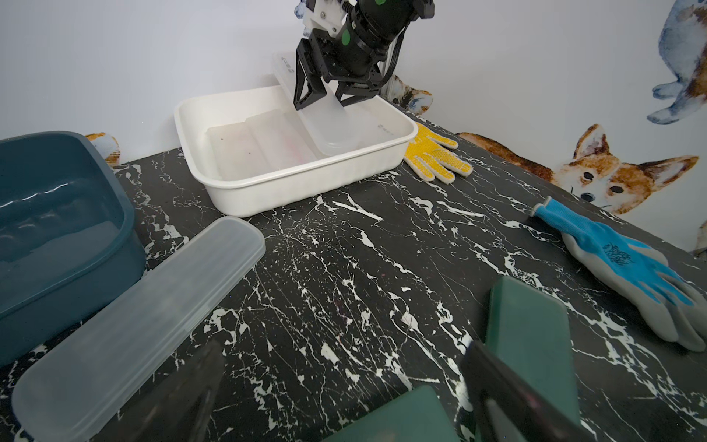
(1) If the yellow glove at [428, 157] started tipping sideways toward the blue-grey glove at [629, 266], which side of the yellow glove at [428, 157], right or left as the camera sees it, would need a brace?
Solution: right
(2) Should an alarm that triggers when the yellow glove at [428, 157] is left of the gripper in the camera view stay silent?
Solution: yes
